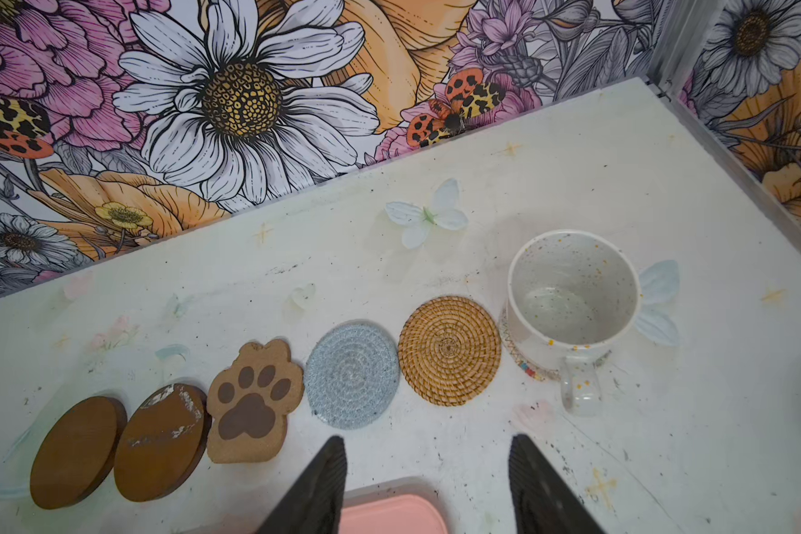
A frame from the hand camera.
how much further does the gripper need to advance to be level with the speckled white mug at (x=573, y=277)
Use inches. 7.5
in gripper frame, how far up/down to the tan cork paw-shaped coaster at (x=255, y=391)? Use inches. 6.7 down
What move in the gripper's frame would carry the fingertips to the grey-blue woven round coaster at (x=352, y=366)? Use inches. 3.3 to the left, 5.5 down and 7.4 forward
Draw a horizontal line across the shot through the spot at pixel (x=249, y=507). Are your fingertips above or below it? above
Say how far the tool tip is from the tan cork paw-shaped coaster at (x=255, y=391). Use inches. 12.4
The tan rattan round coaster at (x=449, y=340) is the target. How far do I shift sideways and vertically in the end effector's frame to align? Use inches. 0.8 to the right and 4.5 down
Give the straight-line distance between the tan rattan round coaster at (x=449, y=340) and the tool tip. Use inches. 8.9
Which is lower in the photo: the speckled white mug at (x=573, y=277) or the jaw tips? the jaw tips
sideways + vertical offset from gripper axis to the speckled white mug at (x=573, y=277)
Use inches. 5.3 to the right and 1.7 down
